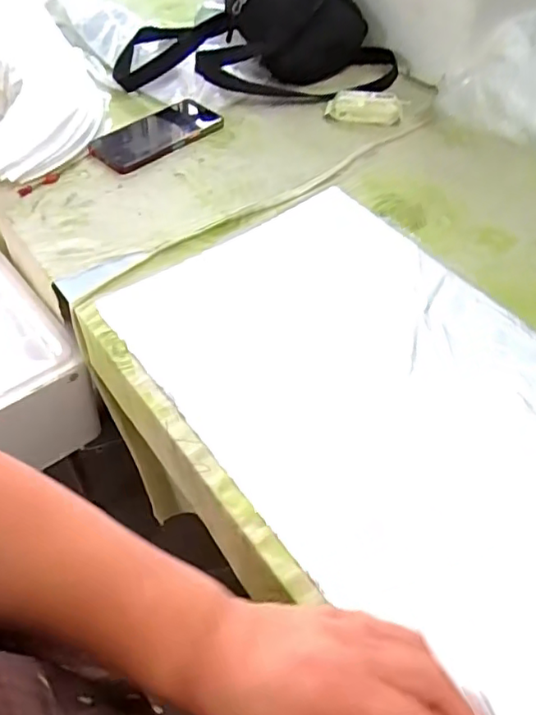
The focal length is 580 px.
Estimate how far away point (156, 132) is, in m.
0.736
